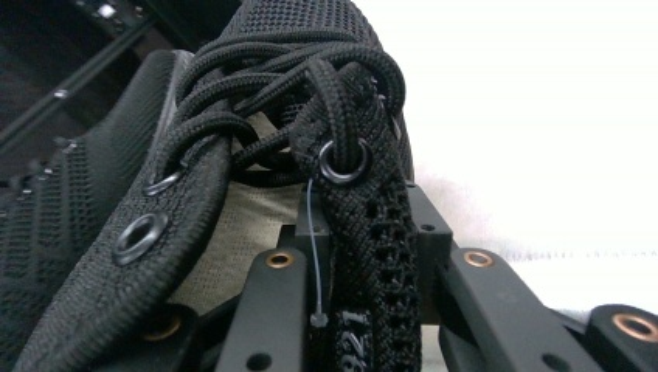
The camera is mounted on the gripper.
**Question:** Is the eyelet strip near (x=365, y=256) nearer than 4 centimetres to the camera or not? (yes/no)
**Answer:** No.

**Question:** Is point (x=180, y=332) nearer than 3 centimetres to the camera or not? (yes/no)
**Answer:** No.

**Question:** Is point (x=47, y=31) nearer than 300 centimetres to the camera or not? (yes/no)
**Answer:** Yes.

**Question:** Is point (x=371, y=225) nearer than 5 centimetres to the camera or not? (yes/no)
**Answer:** No.

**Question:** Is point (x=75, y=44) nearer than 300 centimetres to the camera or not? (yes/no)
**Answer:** Yes.

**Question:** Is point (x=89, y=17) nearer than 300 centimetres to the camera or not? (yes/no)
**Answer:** Yes.

